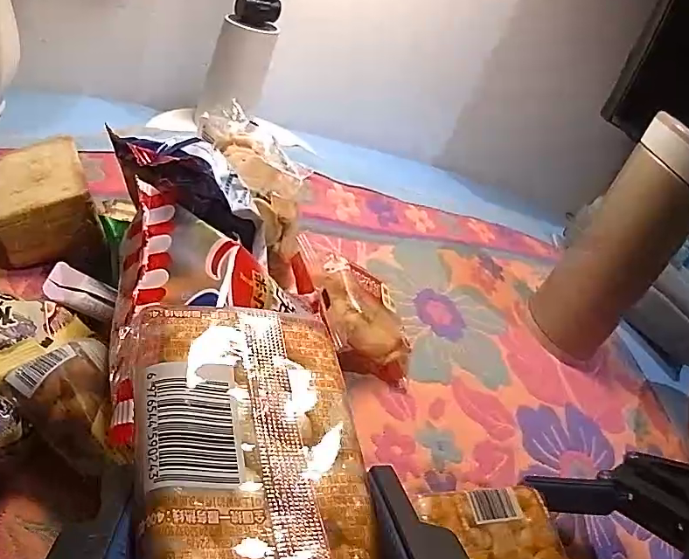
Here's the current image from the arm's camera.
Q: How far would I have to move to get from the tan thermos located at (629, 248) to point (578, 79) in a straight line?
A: Approx. 32.4 centimetres
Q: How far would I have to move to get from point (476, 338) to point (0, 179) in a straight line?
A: Approx. 31.7 centimetres
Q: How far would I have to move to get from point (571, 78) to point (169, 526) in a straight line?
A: Approx. 63.8 centimetres
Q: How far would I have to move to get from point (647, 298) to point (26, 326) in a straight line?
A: Approx. 53.7 centimetres
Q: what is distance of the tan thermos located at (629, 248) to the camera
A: Approx. 34.3 centimetres
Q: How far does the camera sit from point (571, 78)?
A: Approx. 56.8 centimetres
